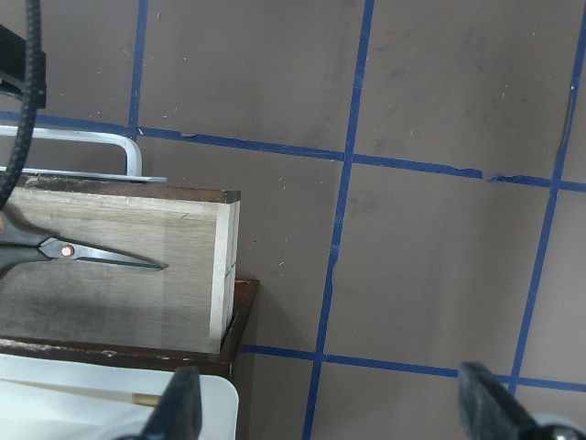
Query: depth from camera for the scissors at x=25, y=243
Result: That's 35.0 centimeters.
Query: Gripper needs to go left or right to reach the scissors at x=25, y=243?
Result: From what I can see, left.
